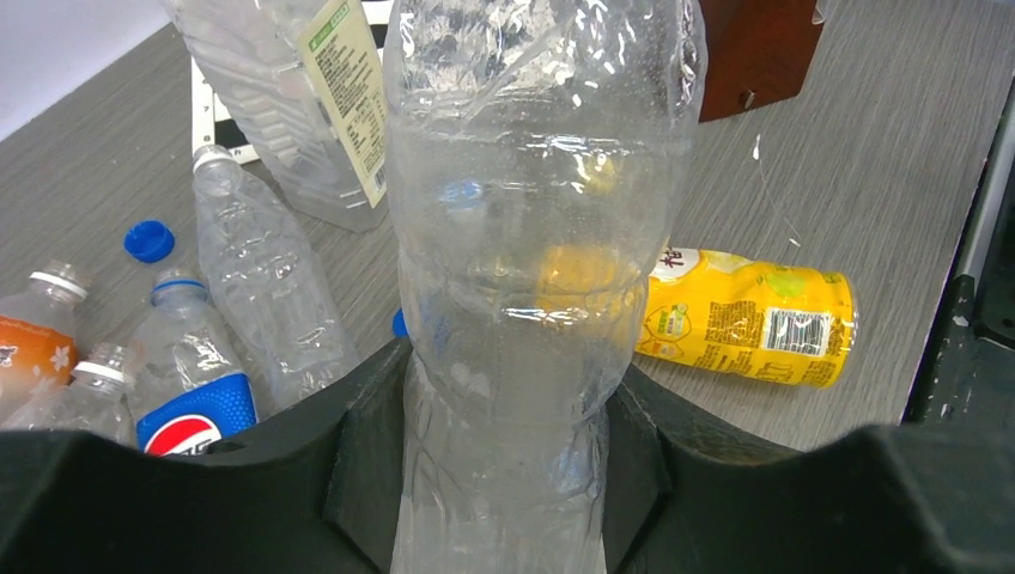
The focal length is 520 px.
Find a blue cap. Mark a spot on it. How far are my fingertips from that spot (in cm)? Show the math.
Where the fingertips would meet: at (496, 352), depth ≈ 14.9 cm
Blue cap: at (150, 239), depth ≈ 38.1 cm
Ahead = object depth - fingertip depth = 38.1 - 14.9 = 23.2 cm
Right of the fingertips ≈ -26.2 cm
Down from the fingertips ≈ -5.4 cm
Total distance = sqrt(ahead^2 + right^2 + down^2) = sqrt(23.2^2 + (-26.2)^2 + (-5.4)^2) = 35.4 cm
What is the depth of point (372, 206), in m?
0.37
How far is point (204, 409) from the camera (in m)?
0.28
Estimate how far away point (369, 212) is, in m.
0.37
